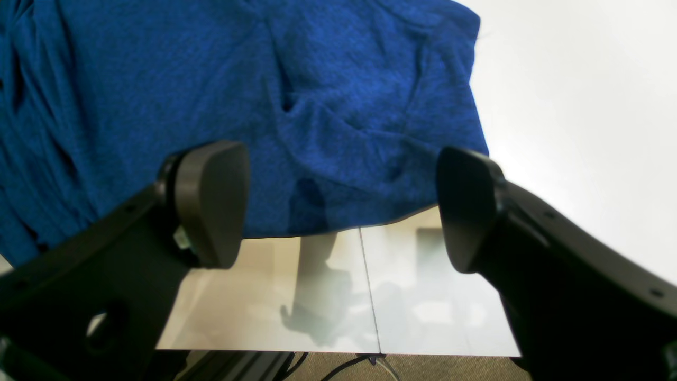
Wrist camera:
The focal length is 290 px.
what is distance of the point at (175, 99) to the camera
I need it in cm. 19.7 centimetres
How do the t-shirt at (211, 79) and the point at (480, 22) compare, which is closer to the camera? the point at (480, 22)
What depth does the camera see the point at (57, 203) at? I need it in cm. 23.6 centimetres
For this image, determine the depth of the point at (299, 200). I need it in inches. 7.2 inches
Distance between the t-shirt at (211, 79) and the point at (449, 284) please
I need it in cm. 19.4 centimetres
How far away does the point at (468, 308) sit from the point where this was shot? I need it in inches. 6.5 inches
